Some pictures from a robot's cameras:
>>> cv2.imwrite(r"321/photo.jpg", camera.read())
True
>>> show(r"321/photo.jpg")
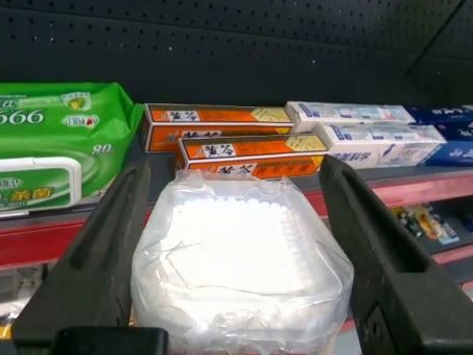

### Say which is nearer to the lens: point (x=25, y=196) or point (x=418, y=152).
That would be point (x=25, y=196).

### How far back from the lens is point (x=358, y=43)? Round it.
I'd say 69 centimetres.

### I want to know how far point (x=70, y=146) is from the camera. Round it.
The camera is 25 centimetres from point (x=70, y=146).

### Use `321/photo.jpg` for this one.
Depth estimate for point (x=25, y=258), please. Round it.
Roughly 30 centimetres from the viewpoint.

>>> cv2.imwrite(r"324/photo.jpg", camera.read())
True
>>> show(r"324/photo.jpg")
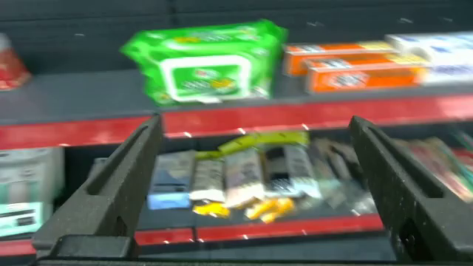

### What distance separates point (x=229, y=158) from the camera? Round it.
Its depth is about 78 centimetres.

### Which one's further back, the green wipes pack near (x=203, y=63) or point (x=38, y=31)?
It's point (x=38, y=31).

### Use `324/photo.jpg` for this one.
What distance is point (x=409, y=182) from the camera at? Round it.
Approximately 8 centimetres.

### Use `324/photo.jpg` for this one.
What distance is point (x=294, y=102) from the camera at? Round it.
It's about 38 centimetres away.

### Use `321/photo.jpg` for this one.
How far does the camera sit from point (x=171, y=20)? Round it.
51 centimetres from the camera.

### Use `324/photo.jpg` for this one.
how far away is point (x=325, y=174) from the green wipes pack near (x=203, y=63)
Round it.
Around 52 centimetres.

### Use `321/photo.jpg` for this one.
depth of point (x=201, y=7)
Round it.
52 centimetres from the camera.

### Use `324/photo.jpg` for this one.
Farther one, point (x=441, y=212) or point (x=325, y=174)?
Point (x=325, y=174) lies farther out.

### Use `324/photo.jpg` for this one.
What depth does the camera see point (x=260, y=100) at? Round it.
Somewhere near 38 centimetres.

